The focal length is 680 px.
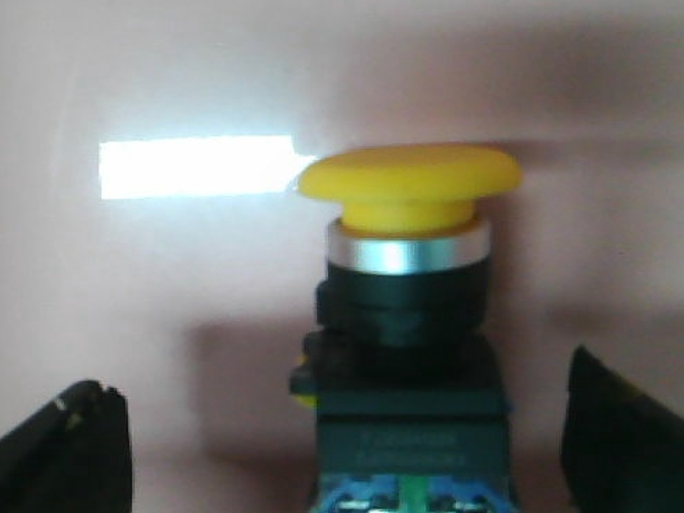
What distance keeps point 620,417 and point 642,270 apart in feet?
0.175

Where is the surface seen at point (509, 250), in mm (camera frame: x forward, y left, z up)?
(142, -34, 1)

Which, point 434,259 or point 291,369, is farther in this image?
point 291,369

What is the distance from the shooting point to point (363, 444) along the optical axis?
116 mm

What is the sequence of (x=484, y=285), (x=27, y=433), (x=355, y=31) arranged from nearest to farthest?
(x=27, y=433) → (x=484, y=285) → (x=355, y=31)

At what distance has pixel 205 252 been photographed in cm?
14.6

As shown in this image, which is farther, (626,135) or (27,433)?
(626,135)

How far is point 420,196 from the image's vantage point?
10.5 cm

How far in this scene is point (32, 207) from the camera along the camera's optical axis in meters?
0.147

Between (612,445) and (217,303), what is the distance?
8.3cm

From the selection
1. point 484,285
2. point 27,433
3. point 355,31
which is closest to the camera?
point 27,433

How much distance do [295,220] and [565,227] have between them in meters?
0.055

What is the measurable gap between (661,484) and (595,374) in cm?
2.4

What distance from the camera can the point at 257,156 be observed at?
14.2 cm

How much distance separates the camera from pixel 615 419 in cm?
9.8

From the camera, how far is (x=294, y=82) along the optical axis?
0.139 m

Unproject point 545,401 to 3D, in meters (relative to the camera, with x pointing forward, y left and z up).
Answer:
(0.147, -0.043, -0.030)

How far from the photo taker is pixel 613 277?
0.142 meters

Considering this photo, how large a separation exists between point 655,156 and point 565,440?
5.9cm

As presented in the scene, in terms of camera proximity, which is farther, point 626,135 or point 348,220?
point 626,135

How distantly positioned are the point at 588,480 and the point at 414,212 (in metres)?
0.049

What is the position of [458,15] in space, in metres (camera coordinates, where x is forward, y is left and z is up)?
(0.134, -0.023, 0.047)

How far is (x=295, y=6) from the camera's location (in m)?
0.136
